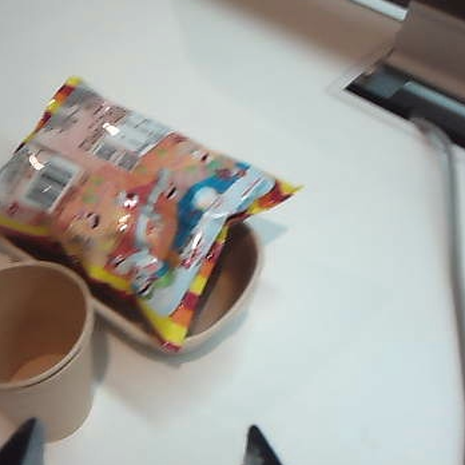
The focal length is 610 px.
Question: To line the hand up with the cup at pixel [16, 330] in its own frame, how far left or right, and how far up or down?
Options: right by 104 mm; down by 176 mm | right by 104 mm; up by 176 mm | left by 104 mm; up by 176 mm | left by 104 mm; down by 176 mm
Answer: left by 104 mm; down by 176 mm

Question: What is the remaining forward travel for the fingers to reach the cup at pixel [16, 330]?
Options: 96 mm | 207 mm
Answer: 207 mm

